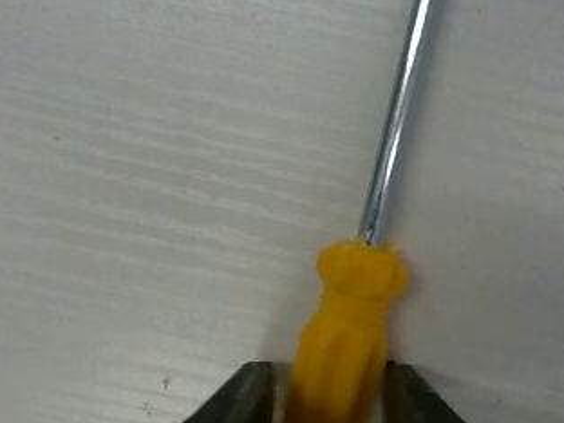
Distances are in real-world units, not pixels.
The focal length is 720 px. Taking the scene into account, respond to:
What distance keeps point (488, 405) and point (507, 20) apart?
76mm

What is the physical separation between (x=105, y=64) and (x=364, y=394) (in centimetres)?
8.4

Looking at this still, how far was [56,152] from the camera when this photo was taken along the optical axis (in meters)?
0.15

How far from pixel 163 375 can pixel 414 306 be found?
56 mm

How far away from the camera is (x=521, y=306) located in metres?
0.14

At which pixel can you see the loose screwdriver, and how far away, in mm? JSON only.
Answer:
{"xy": [349, 302], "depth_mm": 139}

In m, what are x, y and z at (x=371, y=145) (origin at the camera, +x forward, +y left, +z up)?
(0.140, -0.018, 0.013)

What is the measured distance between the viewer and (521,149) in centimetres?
13.6

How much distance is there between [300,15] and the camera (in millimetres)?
140

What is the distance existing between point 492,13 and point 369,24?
0.02m

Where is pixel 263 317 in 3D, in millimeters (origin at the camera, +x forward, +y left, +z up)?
(148, 4, -22)

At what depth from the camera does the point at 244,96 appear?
143 mm

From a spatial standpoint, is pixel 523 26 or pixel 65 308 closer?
pixel 523 26

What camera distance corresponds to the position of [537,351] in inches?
5.52

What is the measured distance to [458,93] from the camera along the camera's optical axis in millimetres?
137

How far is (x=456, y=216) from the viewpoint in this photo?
0.14 metres

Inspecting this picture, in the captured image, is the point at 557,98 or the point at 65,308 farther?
the point at 65,308

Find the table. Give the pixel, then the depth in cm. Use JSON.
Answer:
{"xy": [24, 122], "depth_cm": 15.1}
